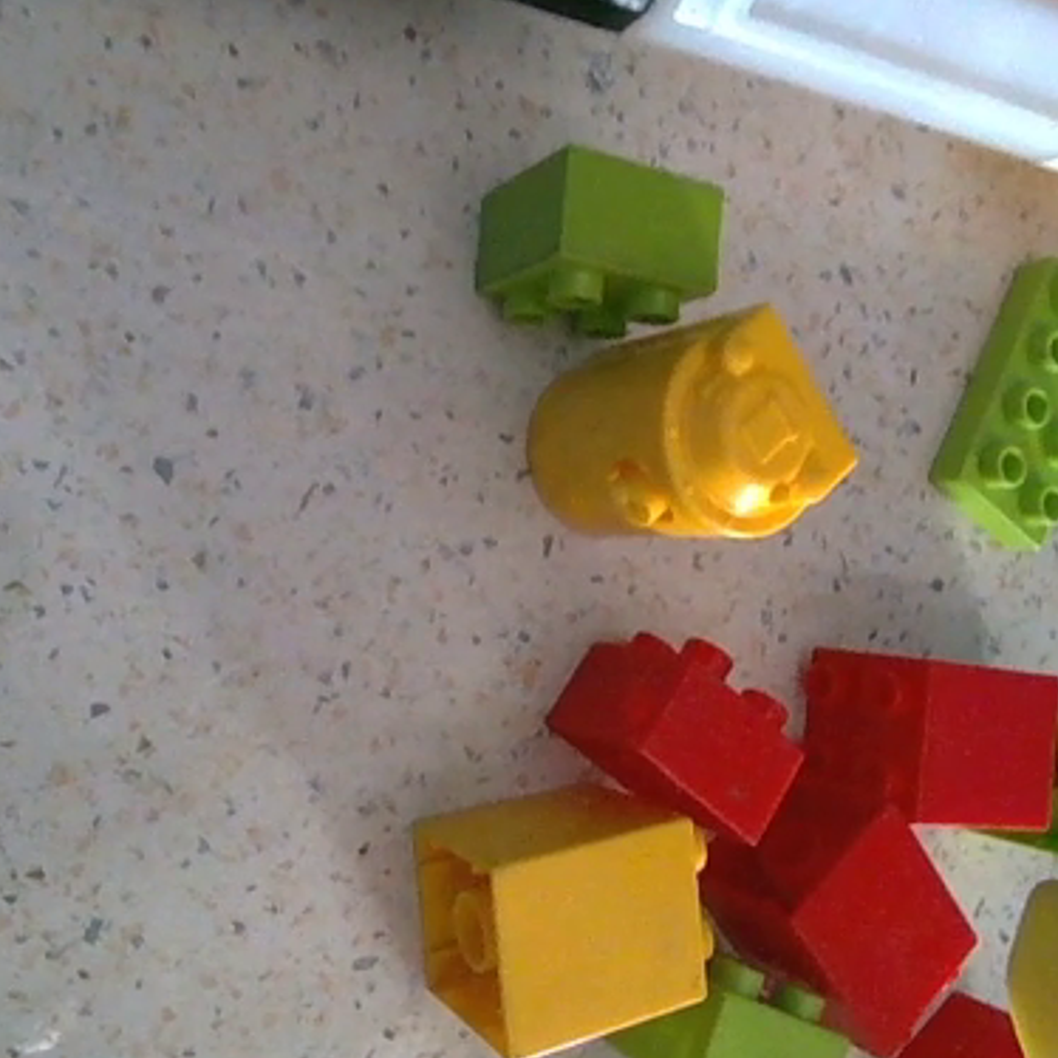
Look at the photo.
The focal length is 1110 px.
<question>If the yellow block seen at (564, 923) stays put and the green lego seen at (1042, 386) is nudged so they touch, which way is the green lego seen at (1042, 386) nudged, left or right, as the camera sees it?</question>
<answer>left</answer>
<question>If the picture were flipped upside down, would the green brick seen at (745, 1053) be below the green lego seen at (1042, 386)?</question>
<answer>no</answer>
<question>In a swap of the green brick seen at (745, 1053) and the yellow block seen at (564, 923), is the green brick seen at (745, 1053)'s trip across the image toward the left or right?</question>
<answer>left</answer>
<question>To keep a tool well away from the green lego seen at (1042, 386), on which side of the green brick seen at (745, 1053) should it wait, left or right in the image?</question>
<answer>left</answer>
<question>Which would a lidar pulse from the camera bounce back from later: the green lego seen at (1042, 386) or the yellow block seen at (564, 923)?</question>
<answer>the green lego</answer>
